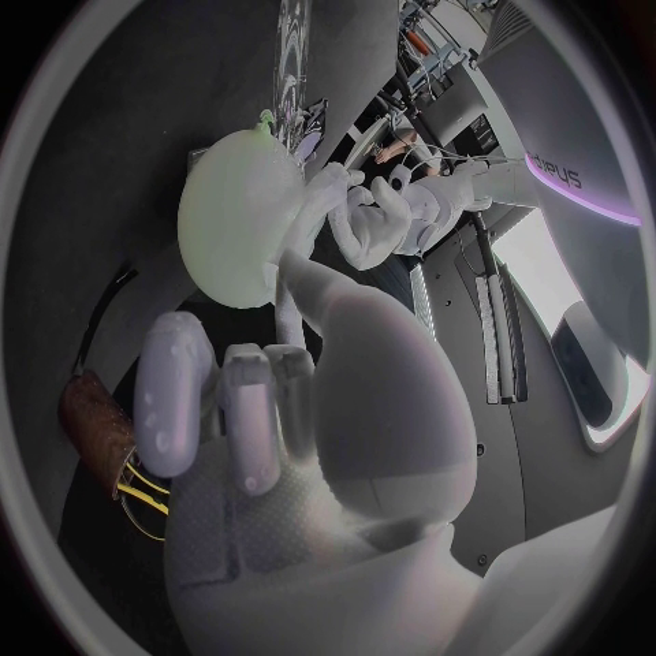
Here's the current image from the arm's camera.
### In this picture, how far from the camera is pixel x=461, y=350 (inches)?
56.3

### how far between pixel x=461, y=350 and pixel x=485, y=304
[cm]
121.9

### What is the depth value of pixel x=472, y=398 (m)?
1.133

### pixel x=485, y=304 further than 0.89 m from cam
no

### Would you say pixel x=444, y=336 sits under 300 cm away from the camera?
yes

